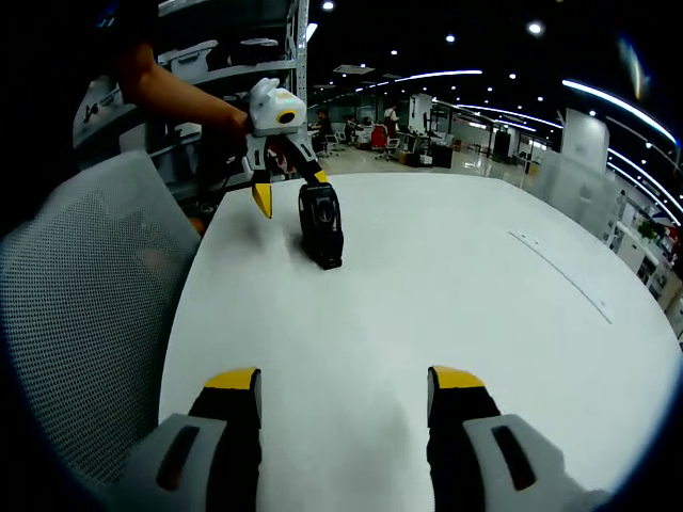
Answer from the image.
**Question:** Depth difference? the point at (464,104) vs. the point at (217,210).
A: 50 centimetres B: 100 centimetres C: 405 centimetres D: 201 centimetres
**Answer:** C

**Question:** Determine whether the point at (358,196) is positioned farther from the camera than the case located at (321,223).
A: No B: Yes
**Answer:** B

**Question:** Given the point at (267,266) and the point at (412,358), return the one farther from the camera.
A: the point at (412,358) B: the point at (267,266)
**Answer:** B

